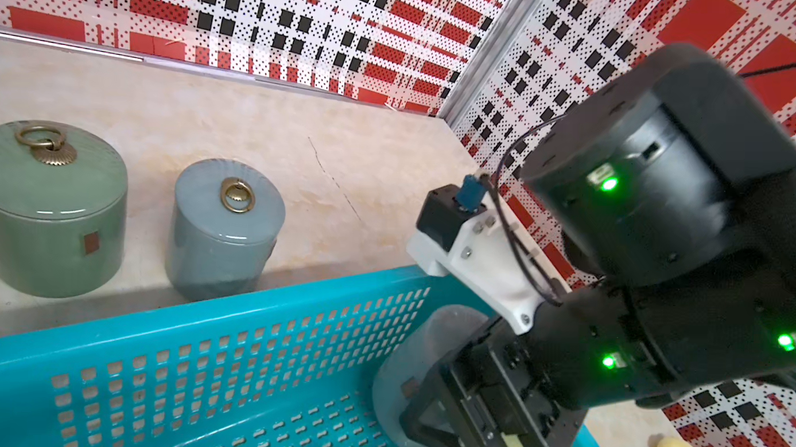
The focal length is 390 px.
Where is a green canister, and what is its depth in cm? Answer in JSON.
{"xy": [46, 207], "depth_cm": 22.4}
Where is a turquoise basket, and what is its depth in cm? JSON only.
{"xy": [4, 350], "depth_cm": 15.7}
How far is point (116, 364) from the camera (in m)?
0.186
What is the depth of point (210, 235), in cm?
26.8
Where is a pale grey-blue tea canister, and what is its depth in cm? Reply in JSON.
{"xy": [403, 361], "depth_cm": 28.6}
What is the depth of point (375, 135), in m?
0.637
